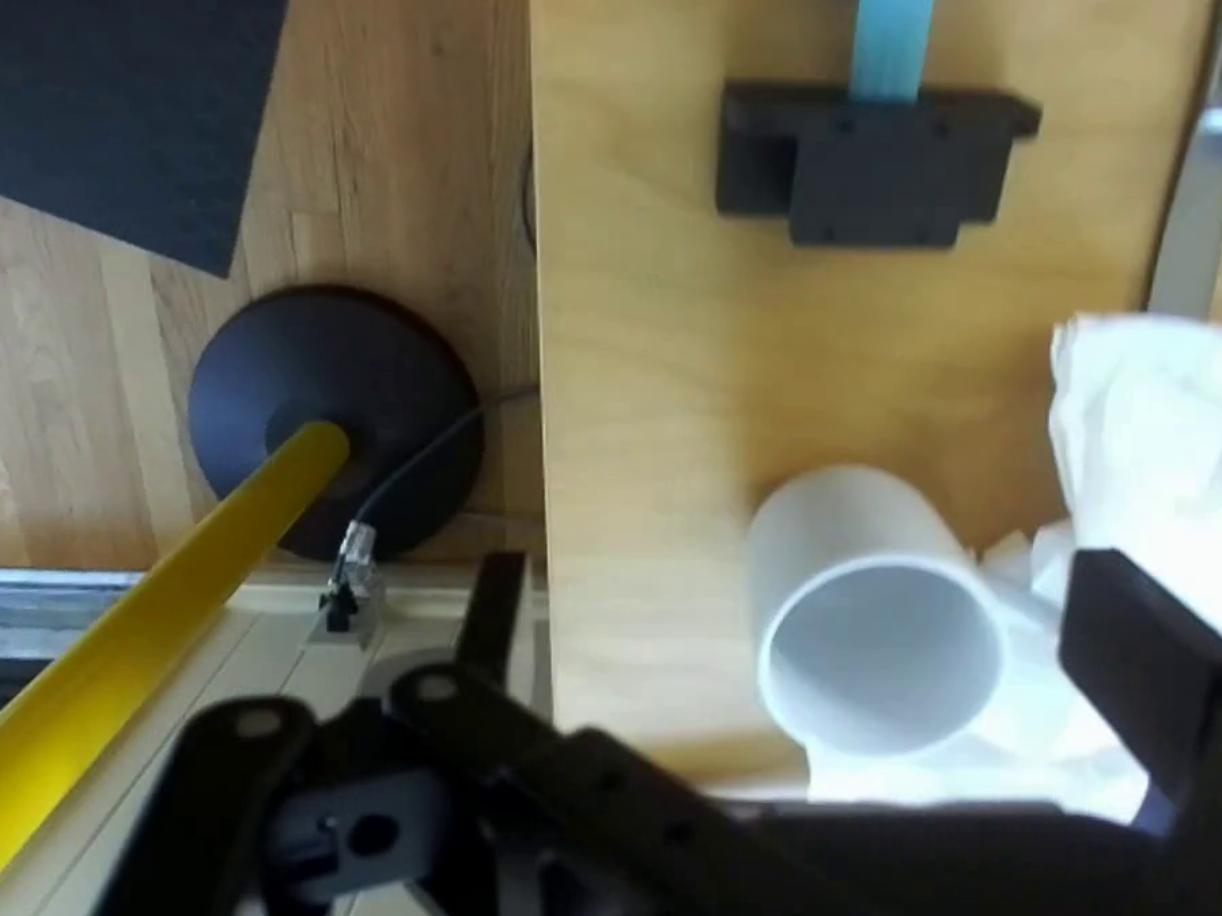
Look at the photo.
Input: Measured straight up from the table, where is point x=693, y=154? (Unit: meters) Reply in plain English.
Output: It's 0.000 meters up.
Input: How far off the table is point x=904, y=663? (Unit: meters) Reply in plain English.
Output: It's 0.058 meters up.
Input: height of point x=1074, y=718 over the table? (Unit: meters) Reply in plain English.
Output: It's 0.025 meters up.
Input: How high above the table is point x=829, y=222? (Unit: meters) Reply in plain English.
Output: It's 0.043 meters up.
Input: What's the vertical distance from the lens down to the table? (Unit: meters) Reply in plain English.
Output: The camera is at 0.379 meters.
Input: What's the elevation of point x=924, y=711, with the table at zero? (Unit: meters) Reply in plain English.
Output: It's 0.083 meters up.
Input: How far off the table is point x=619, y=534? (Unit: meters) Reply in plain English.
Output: Its height is 0.000 meters.
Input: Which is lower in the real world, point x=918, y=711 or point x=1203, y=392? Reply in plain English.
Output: It's point x=1203, y=392.
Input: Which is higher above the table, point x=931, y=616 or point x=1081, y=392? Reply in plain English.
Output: It's point x=931, y=616.
